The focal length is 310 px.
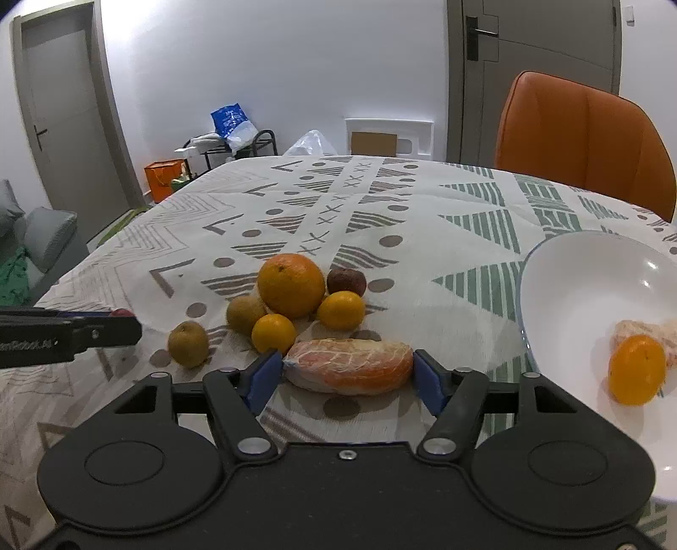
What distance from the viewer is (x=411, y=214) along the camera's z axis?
27.6 cm

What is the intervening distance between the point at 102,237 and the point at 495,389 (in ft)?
9.226

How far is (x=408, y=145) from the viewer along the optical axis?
151.9 centimetres

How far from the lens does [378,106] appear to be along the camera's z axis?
1456 mm

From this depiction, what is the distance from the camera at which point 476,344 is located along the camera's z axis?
17.1 cm

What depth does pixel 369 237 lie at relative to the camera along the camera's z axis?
25.7 cm

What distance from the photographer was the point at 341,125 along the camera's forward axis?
62.43 inches

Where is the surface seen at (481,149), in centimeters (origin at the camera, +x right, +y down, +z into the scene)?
(67.9, -66.2, 140.3)

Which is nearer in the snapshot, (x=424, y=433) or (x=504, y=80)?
(x=424, y=433)

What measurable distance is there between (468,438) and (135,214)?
2.843m

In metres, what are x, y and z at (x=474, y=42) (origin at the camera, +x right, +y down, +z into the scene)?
(0.590, -1.108, 1.077)

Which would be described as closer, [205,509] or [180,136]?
[205,509]

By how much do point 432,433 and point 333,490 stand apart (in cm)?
2.6

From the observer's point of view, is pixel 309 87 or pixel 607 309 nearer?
pixel 607 309

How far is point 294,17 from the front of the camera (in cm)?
122.8

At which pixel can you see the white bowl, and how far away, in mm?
[583, 270], 181 mm

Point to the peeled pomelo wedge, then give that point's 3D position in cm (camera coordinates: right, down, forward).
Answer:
(348,366), at (0.0, 3.8, 13.5)

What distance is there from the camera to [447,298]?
19.9 cm

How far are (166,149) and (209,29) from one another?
1035 millimetres
